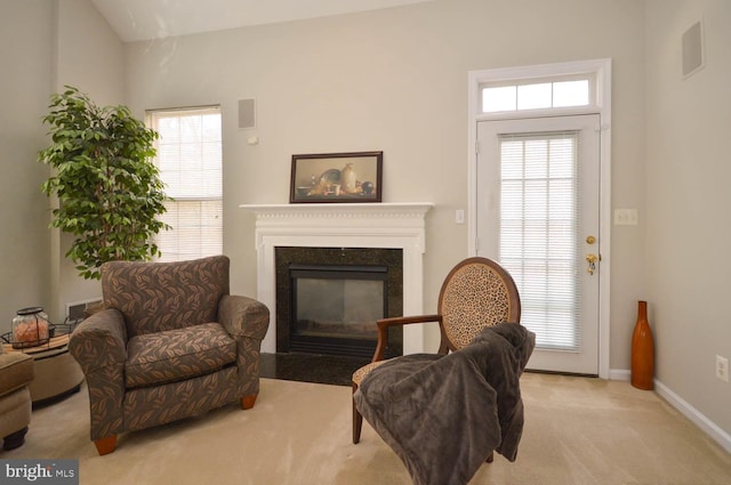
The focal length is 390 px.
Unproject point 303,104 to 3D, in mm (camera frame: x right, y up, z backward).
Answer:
(-567, 1259, -3586)

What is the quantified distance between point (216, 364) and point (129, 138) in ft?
7.11

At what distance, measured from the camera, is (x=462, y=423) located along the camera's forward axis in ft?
4.40

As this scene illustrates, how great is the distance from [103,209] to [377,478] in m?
2.91

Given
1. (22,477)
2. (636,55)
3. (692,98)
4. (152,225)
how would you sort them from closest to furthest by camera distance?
1. (22,477)
2. (692,98)
3. (636,55)
4. (152,225)

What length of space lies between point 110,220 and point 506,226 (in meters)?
3.19

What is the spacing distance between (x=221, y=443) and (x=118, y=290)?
1.17 metres

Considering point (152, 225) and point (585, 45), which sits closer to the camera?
point (585, 45)

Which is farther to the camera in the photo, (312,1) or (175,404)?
(312,1)

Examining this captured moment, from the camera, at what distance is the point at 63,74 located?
3.43m

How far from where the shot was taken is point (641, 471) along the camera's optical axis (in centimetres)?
188

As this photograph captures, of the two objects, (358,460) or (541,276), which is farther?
(541,276)

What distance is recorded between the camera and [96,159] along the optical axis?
318 centimetres

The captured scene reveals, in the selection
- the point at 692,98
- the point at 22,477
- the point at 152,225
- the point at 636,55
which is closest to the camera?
the point at 22,477

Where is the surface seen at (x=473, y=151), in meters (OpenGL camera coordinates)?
(0.88, 0.74, -3.20)

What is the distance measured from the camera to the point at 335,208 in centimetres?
339

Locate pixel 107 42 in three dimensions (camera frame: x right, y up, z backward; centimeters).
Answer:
(-252, 195, -385)

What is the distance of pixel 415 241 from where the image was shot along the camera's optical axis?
3.30 meters

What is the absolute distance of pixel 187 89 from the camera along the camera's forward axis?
151 inches

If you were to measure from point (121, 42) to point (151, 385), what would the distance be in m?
3.60

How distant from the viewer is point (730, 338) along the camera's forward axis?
2.06 metres

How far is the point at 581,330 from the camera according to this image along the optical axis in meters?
3.04

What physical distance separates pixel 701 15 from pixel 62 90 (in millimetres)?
4718
